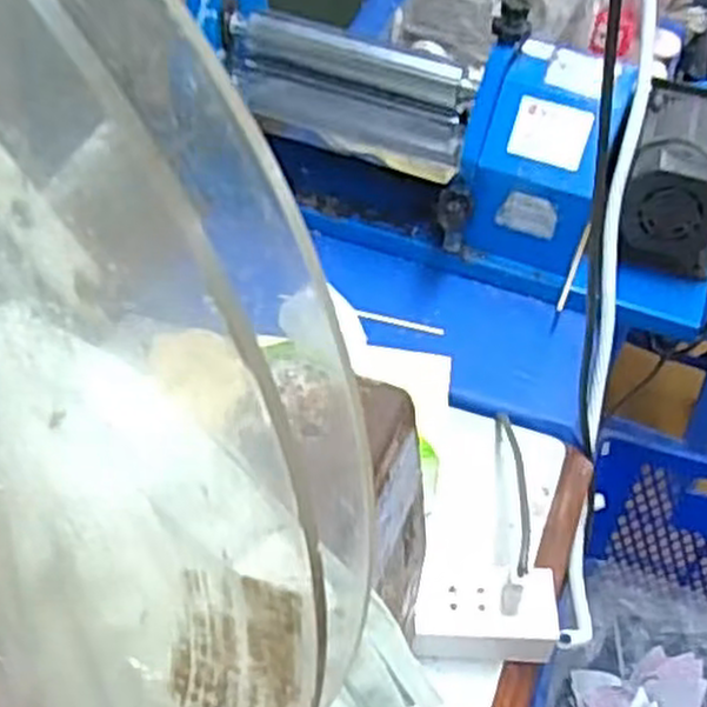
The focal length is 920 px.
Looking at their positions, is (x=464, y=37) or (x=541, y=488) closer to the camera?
(x=541, y=488)

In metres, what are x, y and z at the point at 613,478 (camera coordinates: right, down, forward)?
(0.417, 0.202, 1.439)

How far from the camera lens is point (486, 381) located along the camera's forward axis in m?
0.991

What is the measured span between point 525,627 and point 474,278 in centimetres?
49.0

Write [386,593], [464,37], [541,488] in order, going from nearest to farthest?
[386,593], [541,488], [464,37]

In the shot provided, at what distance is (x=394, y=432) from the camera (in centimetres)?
42.1

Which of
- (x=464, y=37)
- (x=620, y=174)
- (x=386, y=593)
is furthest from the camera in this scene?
(x=464, y=37)

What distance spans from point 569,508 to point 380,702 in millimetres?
690

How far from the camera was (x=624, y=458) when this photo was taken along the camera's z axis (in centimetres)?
142.5

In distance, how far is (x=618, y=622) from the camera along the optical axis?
157.0cm

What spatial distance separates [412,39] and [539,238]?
491mm

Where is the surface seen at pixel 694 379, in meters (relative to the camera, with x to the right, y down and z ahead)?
(0.678, 0.056, 1.804)

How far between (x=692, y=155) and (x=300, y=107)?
45.4 centimetres

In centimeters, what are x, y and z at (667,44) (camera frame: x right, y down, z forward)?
(47.2, -45.2, 144.0)

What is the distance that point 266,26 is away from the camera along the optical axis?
44.36 inches

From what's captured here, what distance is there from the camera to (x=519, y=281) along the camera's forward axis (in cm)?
108.5

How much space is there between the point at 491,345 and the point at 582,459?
18.2 centimetres

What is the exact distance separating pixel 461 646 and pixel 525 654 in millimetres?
54

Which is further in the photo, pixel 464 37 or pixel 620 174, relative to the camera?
pixel 464 37

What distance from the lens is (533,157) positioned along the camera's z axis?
1.007m

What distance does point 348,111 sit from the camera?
1.129 m

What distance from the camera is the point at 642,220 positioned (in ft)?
3.393
